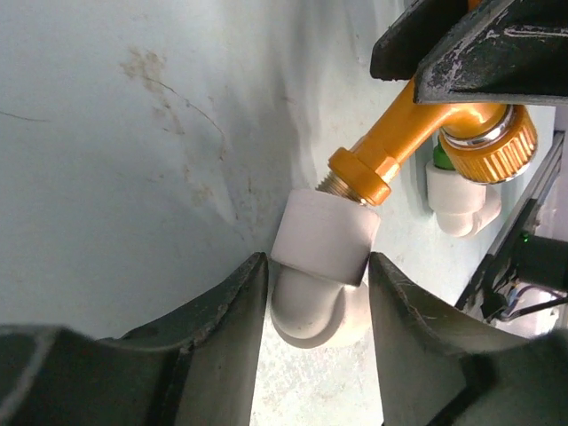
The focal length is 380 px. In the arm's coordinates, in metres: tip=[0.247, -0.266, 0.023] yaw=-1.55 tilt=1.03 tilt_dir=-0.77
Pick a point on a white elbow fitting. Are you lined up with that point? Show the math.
White elbow fitting: pixel (320, 266)
Going straight down, the gripper lands at: (316, 259)
Gap right in the picture ≈ -0.013 m
Gap up in the picture ≈ 0.004 m
Picture right, in the arm's axes = (cos(yaw), sin(yaw)) = (cos(-1.55), sin(-1.55)) = (0.021, -1.000)
Picture up, in the arm's axes = (-sin(yaw), cos(yaw)) = (1.000, 0.021)
Move = gap right × picture right + gap up × picture up = -0.013 × (0.021, -1.000) + 0.004 × (1.000, 0.021) = (0.004, 0.013) m
New position = tip + move = (0.247, -0.266) + (0.004, 0.013) = (0.251, -0.253) m
Distance to move = √(0.004² + 0.013²) = 0.014 m
Lined up (within 0.02 m)? 0.014 < 0.02, so yes
